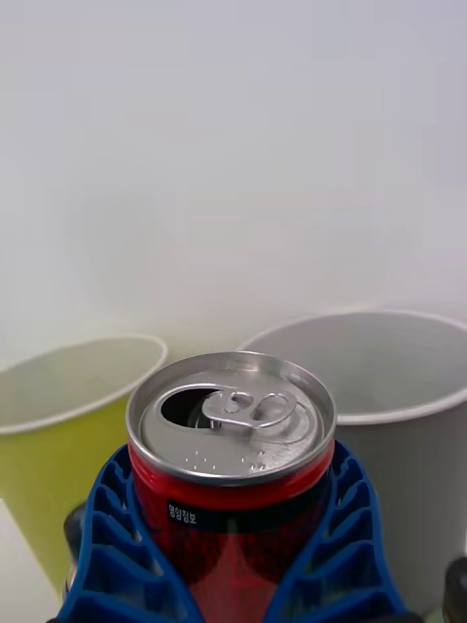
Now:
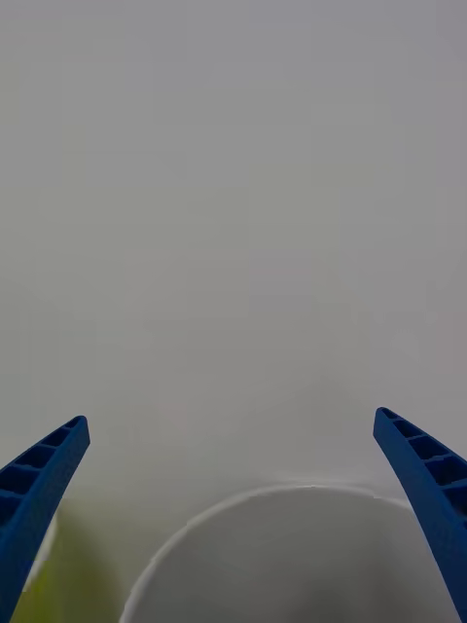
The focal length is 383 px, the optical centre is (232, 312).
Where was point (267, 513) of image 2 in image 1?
[311, 330]
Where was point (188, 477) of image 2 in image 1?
[252, 316]
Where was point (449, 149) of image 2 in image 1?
[441, 39]
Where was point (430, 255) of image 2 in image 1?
[426, 126]
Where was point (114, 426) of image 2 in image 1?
[196, 284]
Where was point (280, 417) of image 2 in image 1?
[319, 262]
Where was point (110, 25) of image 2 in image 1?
out of view
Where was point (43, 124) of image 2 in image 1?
[130, 52]
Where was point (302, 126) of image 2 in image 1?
[329, 33]
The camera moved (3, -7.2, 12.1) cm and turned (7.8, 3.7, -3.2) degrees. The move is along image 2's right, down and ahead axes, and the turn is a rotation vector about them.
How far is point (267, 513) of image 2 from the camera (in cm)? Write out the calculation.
Same point in image 1: (311, 330)
Lens distortion: small
With the camera's turn undone = (311, 330) rotated by (-7.8, -3.7, 3.2) degrees = (284, 386)
Shift in y = 386 - 513 = -127 px
Pixels from centre = 386 - 312 = 74 px
Depth = (focal length * move down - pixels from centre * move ahead) / shift = (383 * (-7.2) - 74 * 12.1) / (-127) = (-2757.6 - 895.4) / (-127) = -3653 / (-127) = 28.8 cm
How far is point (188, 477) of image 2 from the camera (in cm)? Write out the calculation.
Same point in image 1: (252, 316)
Lens distortion: small
With the camera's turn undone = (252, 316) rotated by (-7.8, -3.7, 3.2) degrees = (226, 369)
Shift in y = 369 - 477 = -108 px
Pixels from centre = 369 - 312 = 57 px
Depth = (focal length * move down - pixels from centre * move ahead) / shift = (383 * (-7.2) - 57 * 12.1) / (-108) = (-2757.6 - 689.7) / (-108) = -3447.3 / (-108) = 31.9 cm
